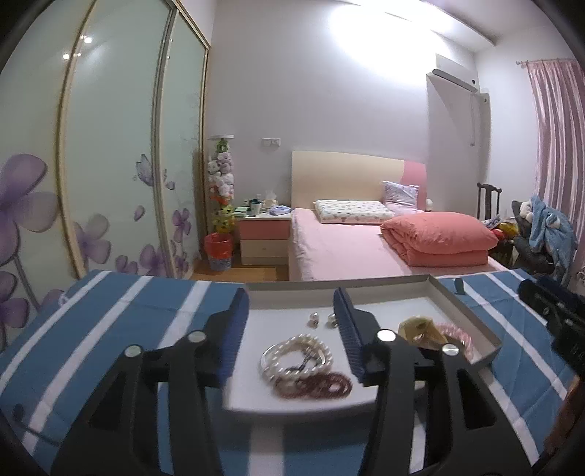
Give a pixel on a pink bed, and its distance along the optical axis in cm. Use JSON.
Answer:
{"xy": [347, 249], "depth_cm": 128.9}

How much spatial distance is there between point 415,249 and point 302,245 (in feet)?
2.180

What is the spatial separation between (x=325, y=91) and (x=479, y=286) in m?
2.127

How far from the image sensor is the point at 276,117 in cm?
189.9

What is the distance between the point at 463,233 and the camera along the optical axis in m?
1.011

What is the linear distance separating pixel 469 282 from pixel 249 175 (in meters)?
1.996

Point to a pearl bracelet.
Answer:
(296, 353)

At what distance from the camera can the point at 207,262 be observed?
6.554 feet

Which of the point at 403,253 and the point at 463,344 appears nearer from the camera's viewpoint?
the point at 463,344

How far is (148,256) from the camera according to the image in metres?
1.175

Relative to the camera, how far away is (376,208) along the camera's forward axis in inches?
73.05

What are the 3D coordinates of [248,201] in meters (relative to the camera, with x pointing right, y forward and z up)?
(-0.428, 2.127, 0.361)

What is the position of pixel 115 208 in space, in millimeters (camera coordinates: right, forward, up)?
(-863, 841, 148)

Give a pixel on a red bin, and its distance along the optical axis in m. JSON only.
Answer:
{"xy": [218, 251], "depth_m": 1.804}

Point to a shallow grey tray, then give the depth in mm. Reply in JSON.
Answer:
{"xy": [472, 322], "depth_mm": 227}

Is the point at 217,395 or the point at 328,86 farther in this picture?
the point at 328,86

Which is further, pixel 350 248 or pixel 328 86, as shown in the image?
pixel 328 86

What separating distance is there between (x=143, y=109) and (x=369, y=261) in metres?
1.567

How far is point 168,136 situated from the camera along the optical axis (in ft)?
4.179

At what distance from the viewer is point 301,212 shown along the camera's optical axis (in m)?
2.023

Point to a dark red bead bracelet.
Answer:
(314,386)

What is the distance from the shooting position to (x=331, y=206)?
73.98 inches

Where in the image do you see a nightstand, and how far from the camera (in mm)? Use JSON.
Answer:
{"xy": [263, 234], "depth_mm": 1892}
